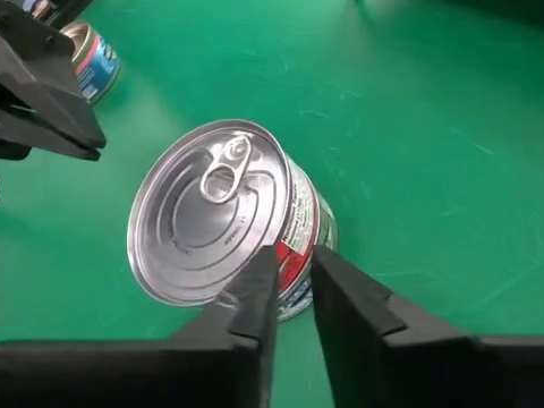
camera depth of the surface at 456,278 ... 161 millimetres
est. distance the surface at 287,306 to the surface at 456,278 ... 75 millimetres
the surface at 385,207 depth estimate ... 188 millimetres
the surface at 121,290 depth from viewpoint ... 249 millimetres
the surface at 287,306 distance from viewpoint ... 171 millimetres
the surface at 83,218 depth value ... 304 millimetres
